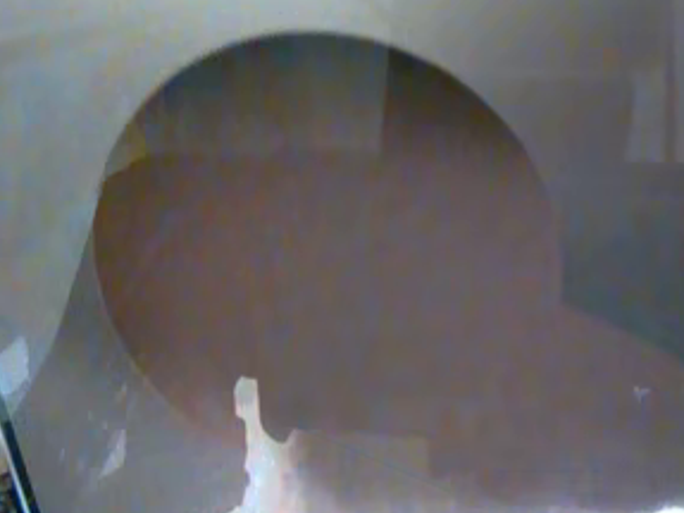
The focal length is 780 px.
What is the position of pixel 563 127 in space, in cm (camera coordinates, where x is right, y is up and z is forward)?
(2.2, 1.3, 7.5)

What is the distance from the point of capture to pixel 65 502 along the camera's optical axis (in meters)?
0.099

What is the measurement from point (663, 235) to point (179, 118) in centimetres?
5.1

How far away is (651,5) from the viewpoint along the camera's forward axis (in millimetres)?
70

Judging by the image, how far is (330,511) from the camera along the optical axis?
94 mm

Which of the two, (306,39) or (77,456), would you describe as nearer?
(306,39)

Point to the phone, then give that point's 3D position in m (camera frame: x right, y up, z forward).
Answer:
[356,249], at (0.002, 0.001, 0.083)

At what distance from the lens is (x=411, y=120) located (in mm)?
77

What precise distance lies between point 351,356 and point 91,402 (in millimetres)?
31

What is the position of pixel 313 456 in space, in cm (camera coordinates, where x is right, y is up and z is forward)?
(-0.3, -2.3, 9.2)

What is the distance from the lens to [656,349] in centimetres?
8.2

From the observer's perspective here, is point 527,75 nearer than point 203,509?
Yes

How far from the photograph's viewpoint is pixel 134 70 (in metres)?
0.079

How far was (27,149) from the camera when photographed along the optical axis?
8.4 centimetres

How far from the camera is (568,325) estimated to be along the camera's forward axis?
8.2 centimetres

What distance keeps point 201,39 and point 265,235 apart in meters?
0.020
